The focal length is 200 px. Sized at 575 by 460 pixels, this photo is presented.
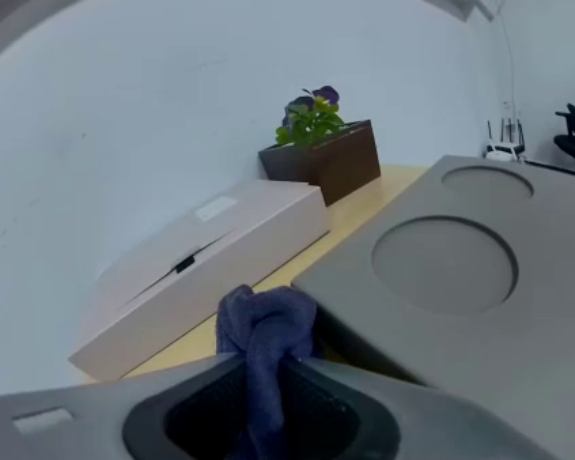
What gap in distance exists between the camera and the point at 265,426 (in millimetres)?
78

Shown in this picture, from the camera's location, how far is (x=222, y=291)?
187 mm

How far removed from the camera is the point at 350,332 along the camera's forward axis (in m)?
0.084

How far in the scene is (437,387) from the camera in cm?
5.0

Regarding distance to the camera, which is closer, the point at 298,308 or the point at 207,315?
the point at 298,308

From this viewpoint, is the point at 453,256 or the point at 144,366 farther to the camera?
the point at 144,366

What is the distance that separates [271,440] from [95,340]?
0.576 feet

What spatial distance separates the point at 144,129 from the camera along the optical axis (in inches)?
12.23

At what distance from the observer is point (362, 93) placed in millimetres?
529

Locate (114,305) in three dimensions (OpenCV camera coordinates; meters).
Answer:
(-0.173, 0.072, 0.156)

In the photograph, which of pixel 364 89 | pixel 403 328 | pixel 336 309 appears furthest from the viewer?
pixel 364 89

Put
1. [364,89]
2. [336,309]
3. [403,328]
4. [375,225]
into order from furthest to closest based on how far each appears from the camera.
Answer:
1. [364,89]
2. [375,225]
3. [336,309]
4. [403,328]

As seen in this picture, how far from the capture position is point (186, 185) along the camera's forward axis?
0.373 meters

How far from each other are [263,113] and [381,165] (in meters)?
0.266

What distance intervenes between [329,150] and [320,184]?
49mm

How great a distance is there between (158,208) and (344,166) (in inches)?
13.39

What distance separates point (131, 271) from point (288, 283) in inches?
7.96

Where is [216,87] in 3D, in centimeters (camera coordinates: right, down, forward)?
(-13.2, -28.5, 35.6)

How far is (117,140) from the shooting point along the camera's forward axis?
29.0 cm

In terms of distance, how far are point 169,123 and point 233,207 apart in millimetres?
236

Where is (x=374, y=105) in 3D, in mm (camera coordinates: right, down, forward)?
(263, -375, 561)

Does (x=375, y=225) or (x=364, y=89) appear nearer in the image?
(x=375, y=225)

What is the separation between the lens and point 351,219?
258 millimetres
